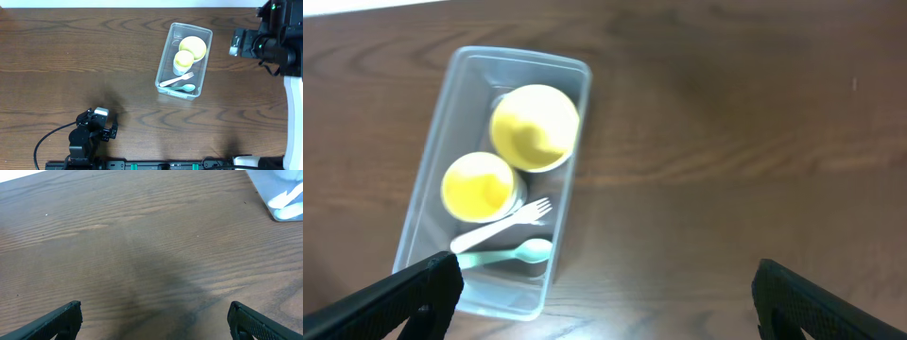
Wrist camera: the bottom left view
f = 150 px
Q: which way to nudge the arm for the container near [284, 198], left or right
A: It's right for the container near [284, 198].
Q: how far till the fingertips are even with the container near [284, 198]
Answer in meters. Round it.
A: Around 0.19 m forward.
